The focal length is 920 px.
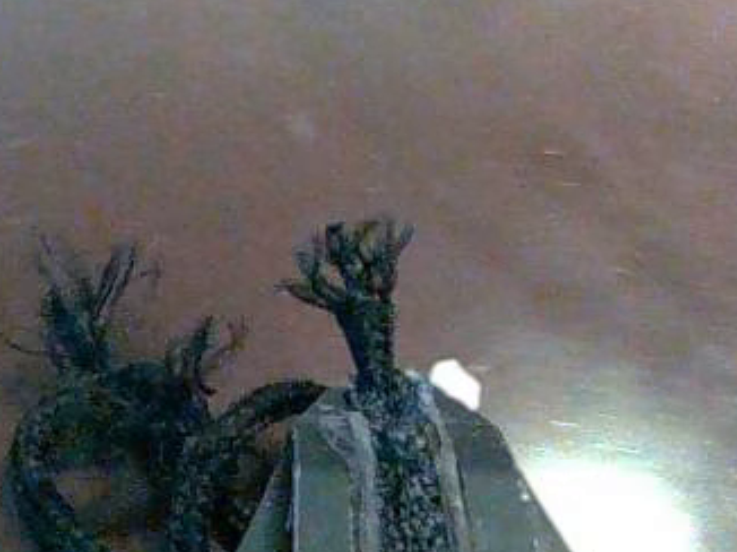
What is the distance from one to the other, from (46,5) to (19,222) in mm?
92

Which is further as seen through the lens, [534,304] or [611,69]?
[611,69]

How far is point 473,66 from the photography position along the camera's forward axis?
0.22m

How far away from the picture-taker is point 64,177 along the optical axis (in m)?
0.17

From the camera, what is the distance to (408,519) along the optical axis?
0.08 metres

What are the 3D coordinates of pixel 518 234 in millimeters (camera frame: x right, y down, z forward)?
(27, -8, 171)

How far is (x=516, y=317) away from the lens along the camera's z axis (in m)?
0.15

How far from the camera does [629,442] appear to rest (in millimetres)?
134

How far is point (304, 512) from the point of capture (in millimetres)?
78

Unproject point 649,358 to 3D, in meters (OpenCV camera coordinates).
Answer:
(0.045, 0.013, 0.149)

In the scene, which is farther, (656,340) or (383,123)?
(383,123)

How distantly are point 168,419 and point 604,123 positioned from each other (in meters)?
0.13

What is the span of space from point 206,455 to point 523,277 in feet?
0.24

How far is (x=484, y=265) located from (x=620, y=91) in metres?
0.08

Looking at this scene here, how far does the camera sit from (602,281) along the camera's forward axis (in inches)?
6.41

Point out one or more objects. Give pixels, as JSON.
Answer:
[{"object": "cord", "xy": [125, 451]}]

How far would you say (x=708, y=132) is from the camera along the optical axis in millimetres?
208
